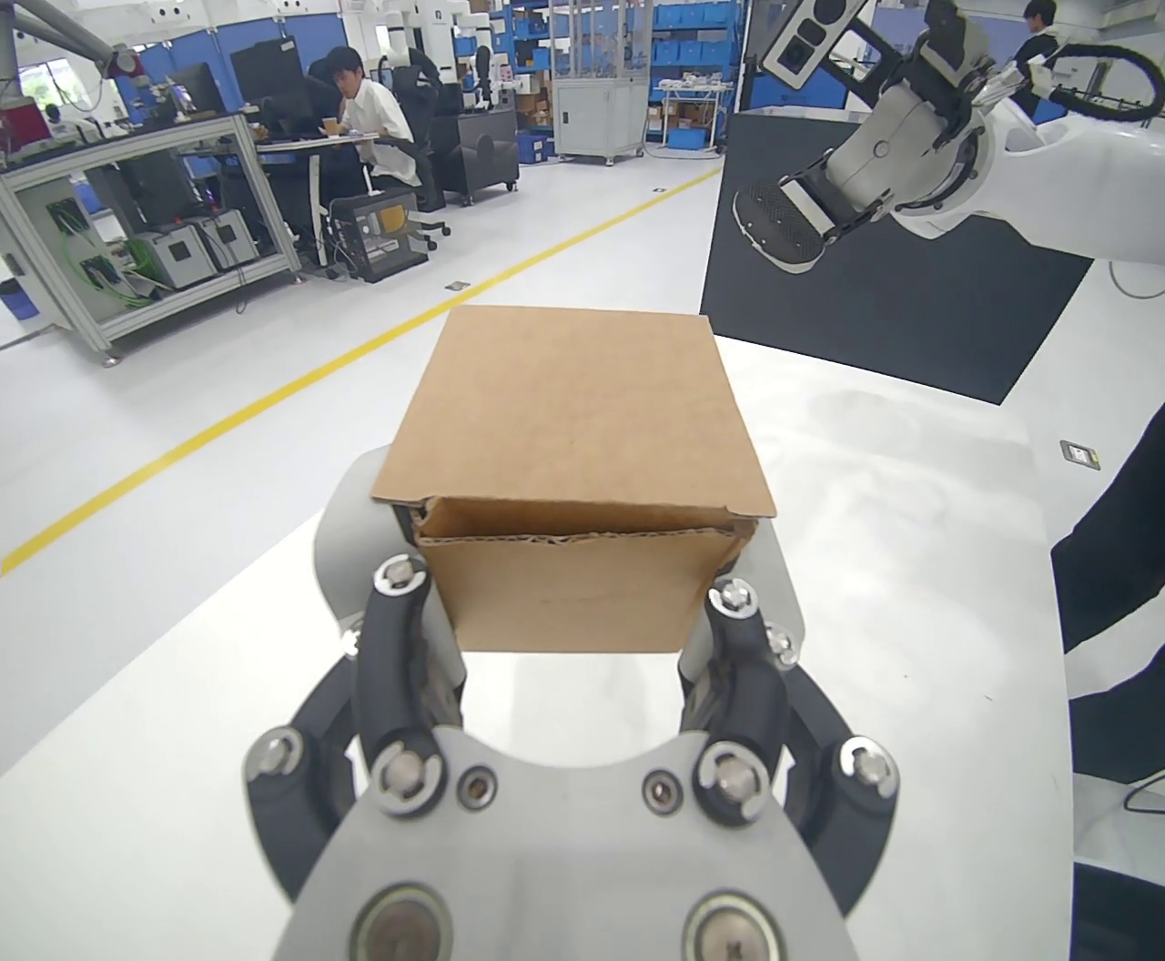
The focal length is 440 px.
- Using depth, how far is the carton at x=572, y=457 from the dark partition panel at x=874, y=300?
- 115.7 centimetres
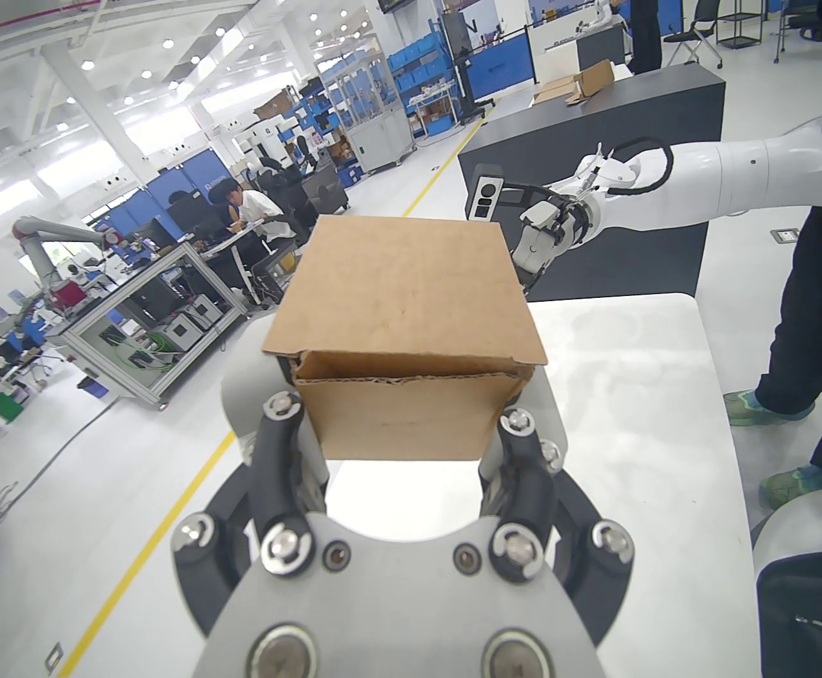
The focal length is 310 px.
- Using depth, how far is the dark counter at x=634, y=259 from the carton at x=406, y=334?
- 131.6 centimetres
